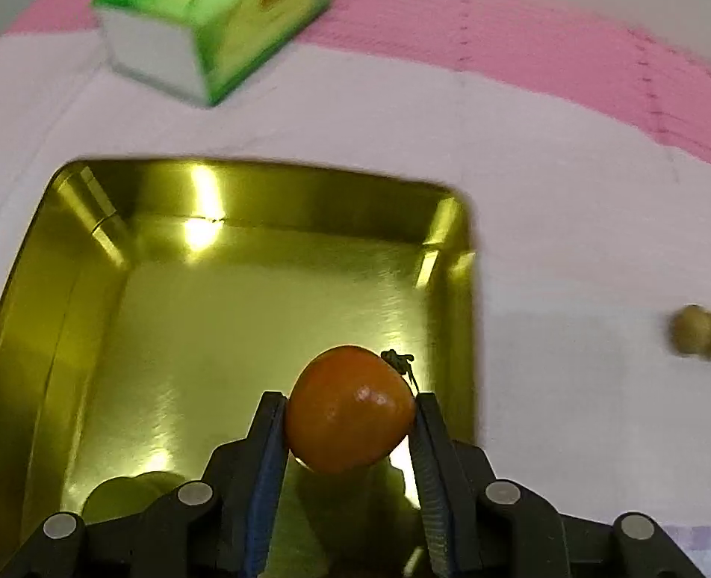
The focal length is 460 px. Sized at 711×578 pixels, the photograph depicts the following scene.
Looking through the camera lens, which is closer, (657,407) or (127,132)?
(657,407)

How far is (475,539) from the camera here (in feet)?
0.224

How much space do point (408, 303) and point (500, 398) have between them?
5.8 centimetres

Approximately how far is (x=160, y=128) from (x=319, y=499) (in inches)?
8.39

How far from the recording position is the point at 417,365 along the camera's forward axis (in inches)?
7.51

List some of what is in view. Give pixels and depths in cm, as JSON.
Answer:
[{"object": "green tissue pack", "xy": [222, 13], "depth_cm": 20.4}, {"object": "small orange", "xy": [351, 410], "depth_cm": 10.3}, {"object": "gold tin box", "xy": [144, 304], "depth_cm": 19.3}]

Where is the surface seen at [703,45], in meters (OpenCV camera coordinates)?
(0.333, -0.231, 0.298)

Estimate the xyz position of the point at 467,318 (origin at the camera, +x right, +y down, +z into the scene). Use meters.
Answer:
(0.038, 0.010, 0.156)

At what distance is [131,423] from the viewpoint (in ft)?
0.563

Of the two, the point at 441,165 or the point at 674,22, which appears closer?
the point at 441,165

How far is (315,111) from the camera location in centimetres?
24.9

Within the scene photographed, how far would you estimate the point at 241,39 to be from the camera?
9.03 inches

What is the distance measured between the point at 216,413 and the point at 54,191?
118 mm

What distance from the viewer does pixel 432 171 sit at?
235 millimetres

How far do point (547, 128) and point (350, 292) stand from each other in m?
0.167

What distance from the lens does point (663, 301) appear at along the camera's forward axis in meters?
0.213

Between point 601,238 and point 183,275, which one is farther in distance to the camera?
point 601,238

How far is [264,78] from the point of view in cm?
25.9
